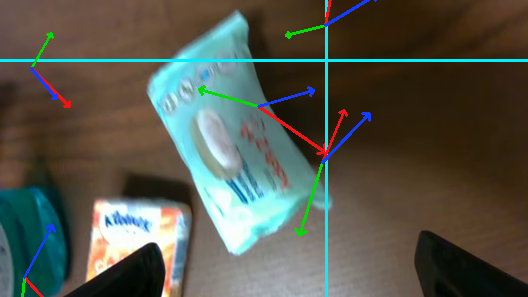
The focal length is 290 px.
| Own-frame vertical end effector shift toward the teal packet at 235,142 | Up. |
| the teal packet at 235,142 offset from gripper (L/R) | 1 inch left. |
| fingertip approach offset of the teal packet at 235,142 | 3 inches. |
